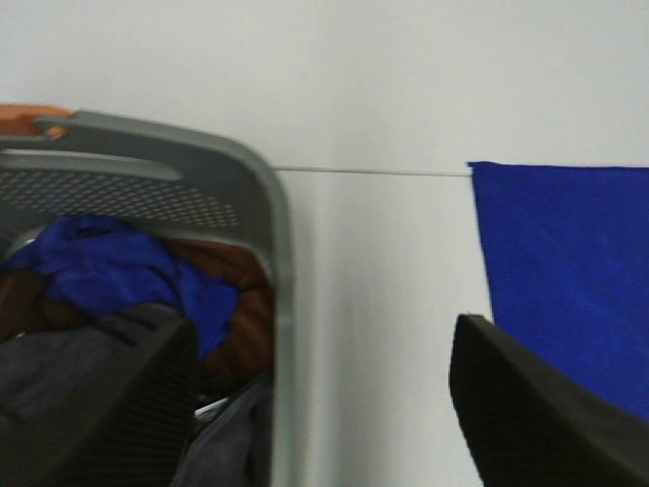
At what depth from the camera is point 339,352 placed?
0.432m

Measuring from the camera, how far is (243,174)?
12.32 inches

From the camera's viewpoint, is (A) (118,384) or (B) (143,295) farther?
(B) (143,295)

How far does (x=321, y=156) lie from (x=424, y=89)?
0.128 m

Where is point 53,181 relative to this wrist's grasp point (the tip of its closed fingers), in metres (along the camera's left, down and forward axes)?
(0.182, -0.059, 0.220)

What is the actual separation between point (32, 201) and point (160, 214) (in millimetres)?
89

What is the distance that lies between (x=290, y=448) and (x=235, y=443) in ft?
0.253

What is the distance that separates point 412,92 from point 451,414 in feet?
0.998

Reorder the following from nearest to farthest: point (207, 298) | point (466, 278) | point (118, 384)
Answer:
point (118, 384) → point (207, 298) → point (466, 278)

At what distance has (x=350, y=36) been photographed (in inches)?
20.50

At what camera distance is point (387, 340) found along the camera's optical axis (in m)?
0.437

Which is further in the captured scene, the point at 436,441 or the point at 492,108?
the point at 492,108

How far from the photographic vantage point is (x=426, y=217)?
471 millimetres

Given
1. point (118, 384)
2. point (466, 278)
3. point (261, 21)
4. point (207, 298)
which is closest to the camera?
point (118, 384)

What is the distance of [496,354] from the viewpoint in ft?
0.318

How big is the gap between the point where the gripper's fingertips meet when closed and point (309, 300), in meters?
0.325

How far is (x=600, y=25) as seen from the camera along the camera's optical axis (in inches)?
21.33

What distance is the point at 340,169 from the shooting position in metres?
0.480

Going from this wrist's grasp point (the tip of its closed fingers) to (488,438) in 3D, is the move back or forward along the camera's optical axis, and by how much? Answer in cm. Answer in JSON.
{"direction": "back", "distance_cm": 2.1}

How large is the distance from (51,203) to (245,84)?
0.214 meters

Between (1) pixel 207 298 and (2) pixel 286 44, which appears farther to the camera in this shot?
(2) pixel 286 44

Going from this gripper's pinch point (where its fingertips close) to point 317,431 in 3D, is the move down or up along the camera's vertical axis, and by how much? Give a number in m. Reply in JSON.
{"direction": "down", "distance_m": 0.141}

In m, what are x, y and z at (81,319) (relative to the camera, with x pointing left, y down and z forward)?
(0.184, 0.075, 0.386)

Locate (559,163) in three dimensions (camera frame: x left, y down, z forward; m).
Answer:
(-0.232, -0.056, 0.494)

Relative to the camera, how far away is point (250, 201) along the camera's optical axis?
1.151 feet

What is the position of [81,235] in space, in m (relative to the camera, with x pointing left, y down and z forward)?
(0.194, 0.012, 0.406)

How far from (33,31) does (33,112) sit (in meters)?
0.292
